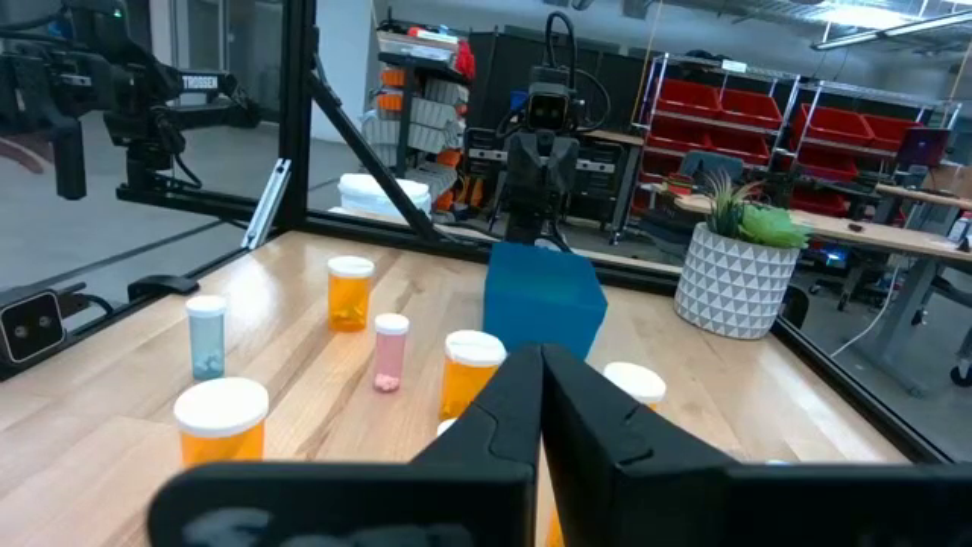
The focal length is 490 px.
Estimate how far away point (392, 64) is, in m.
2.683
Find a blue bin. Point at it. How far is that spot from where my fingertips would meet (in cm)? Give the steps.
Where the fingertips would meet: at (536, 359), depth ≈ 10.9 cm
Blue bin: at (544, 306), depth ≈ 47.8 cm
Forward = object depth − fingertip depth = 47.8 − 10.9 = 36.9 cm
Right of the fingertips ≈ 4.3 cm
Down from the fingertips ≈ 1.1 cm
Total distance = √(forward² + right² + down²) = √(36.9² + 4.3² + 1.1²) = 37.2 cm
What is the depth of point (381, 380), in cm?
40.4
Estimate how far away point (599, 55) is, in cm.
382.1
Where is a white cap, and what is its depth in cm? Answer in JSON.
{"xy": [224, 404], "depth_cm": 25.7}
